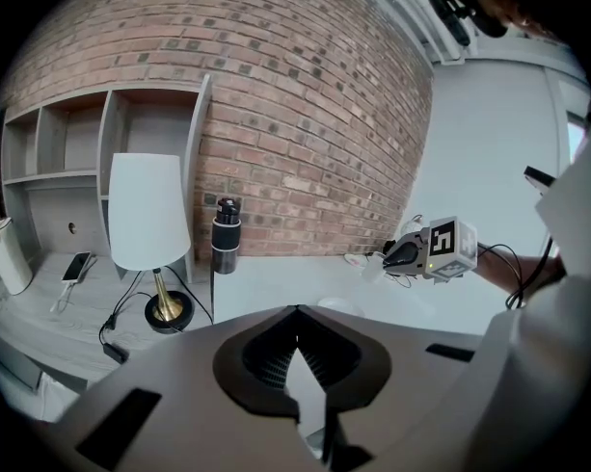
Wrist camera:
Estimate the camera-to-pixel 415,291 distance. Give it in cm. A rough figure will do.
Approximately 69 cm.

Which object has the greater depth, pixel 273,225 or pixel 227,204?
It's pixel 273,225.

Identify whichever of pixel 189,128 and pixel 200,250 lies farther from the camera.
Pixel 200,250, I'd say.

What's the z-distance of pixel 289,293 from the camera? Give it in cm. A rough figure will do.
The depth is 48 cm.

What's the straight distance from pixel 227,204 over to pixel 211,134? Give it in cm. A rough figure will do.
Somewhere around 24 cm.

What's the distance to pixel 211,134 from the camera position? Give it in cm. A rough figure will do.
The depth is 37 cm.

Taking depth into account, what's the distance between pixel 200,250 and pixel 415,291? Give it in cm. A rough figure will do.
~113 cm

